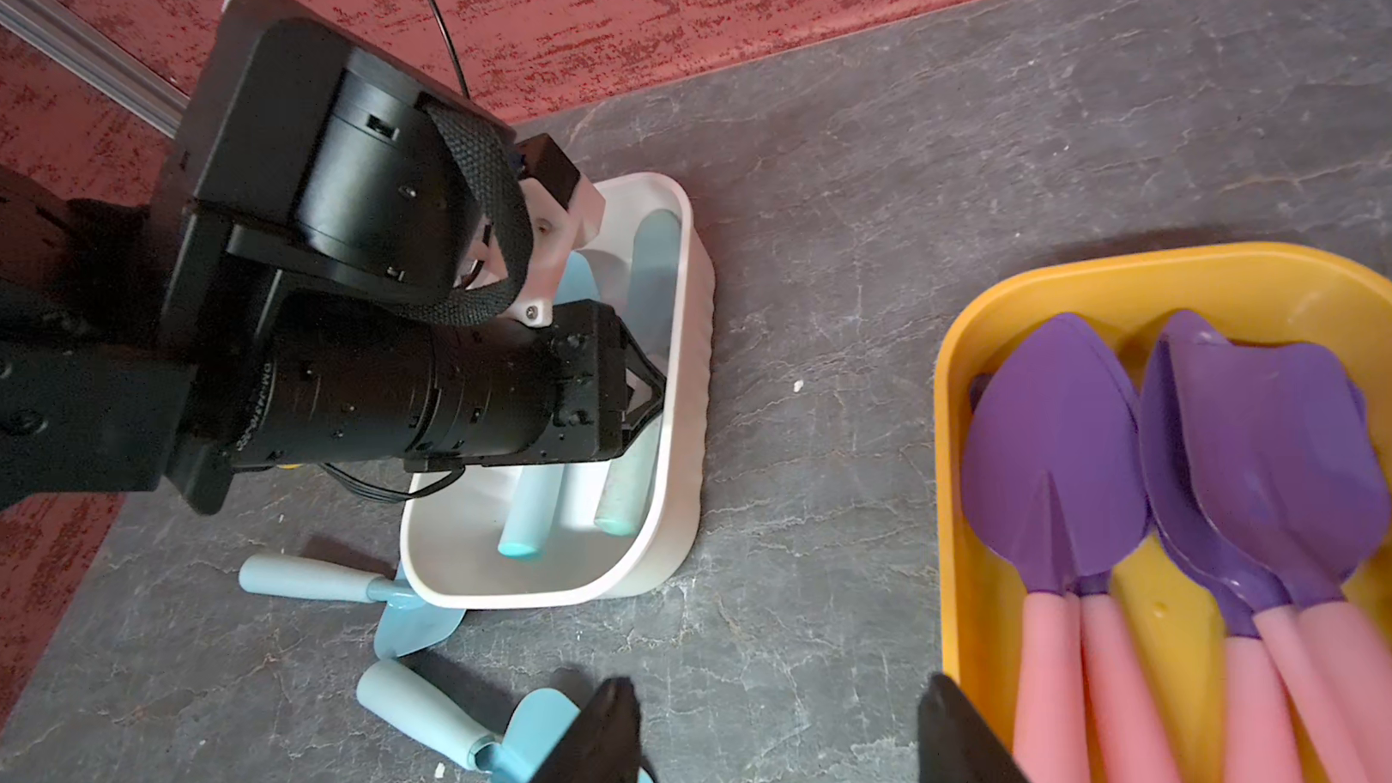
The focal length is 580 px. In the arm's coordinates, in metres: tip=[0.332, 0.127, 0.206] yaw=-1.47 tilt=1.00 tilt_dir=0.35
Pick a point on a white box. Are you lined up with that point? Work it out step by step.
White box: at (682, 451)
Where the gripper would land, going straight down: (927, 717)
Offset right in the image ≈ -0.106 m
Offset up in the image ≈ 0.112 m
Image right, in the arm's axes = (cos(yaw), sin(yaw)) = (cos(-1.47), sin(-1.47)) = (0.101, -0.995)
Image up, in the arm's axes = (-sin(yaw), cos(yaw)) = (0.995, 0.101)
Move = offset right × image right + offset up × image up = -0.106 × (0.101, -0.995) + 0.112 × (0.995, 0.101) = (0.101, 0.117) m
New position = tip + move = (0.332, 0.127) + (0.101, 0.117) = (0.433, 0.244) m
Distance to move = √(0.101² + 0.117²) = 0.155 m
Lined up (within 0.02 m)? 0.155 ≥ 0.02, so no
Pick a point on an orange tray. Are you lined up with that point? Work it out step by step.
Orange tray: at (1293, 262)
Where the gripper would land, going straight down: (927, 717)
Offset right in the image ≈ 0.160 m
Offset up in the image ≈ 0.143 m
Image right, in the arm's axes = (cos(yaw), sin(yaw)) = (cos(-1.47), sin(-1.47)) = (0.101, -0.995)
Image up, in the arm's axes = (-sin(yaw), cos(yaw)) = (0.995, 0.101)
Move = offset right × image right + offset up × image up = 0.160 × (0.101, -0.995) + 0.143 × (0.995, 0.101) = (0.158, -0.145) m
New position = tip + move = (0.332, 0.127) + (0.158, -0.145) = (0.490, -0.018) m
Distance to move = √(0.158² + (-0.145)²) = 0.214 m
Lined up (within 0.02 m)? 0.214 ≥ 0.02, so no
